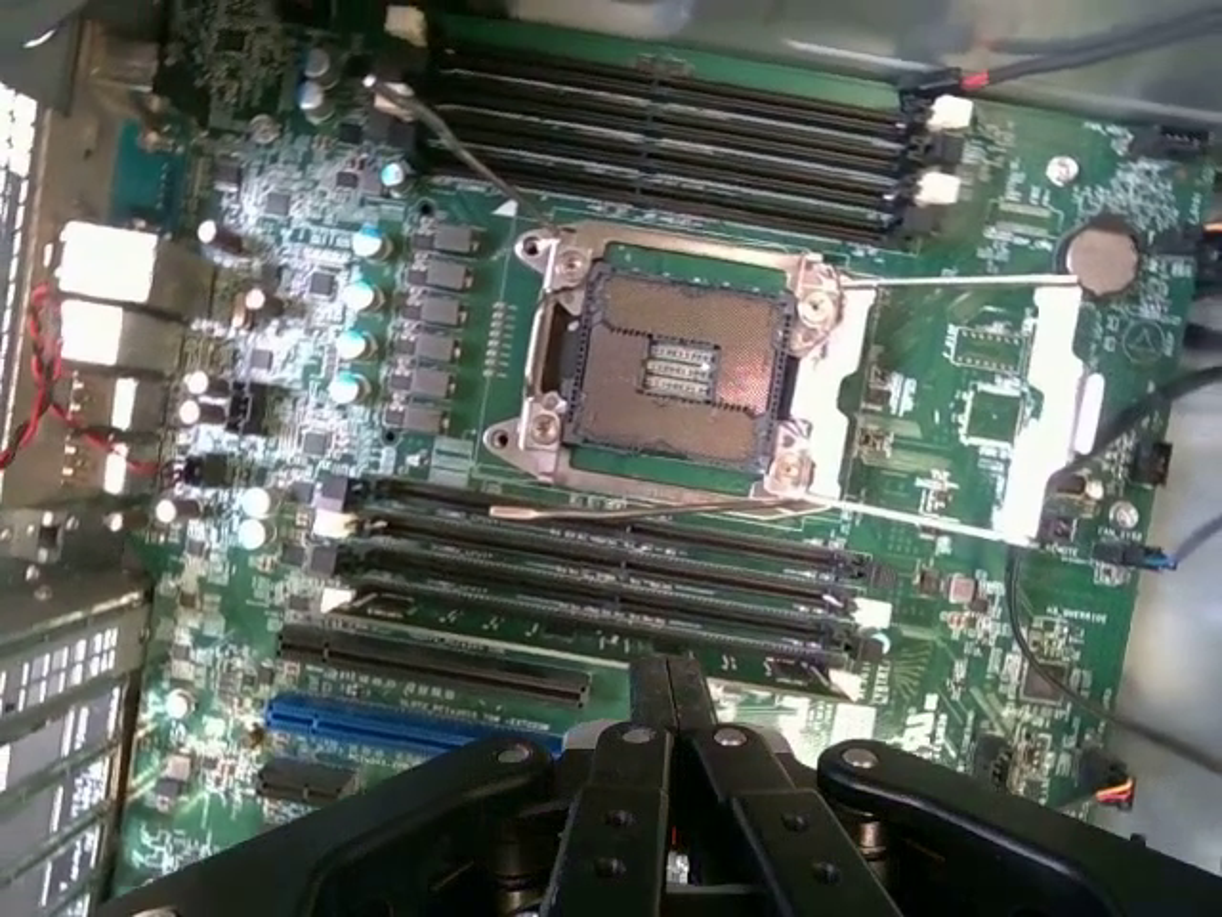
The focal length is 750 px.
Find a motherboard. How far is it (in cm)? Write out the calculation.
Position in the image: (760, 310)
Edges: (167, 445), (1159, 436)
Size in the image = √((1159 − 167)² + (445 − 436)²) = 992 px
Real size ≈ 28.5 cm
Distance from the camera = focal length × real size / size in the image = 750 × 28.5 / 992 = 21.5 cm
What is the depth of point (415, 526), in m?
0.21
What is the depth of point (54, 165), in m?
0.18
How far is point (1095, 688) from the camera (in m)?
0.21
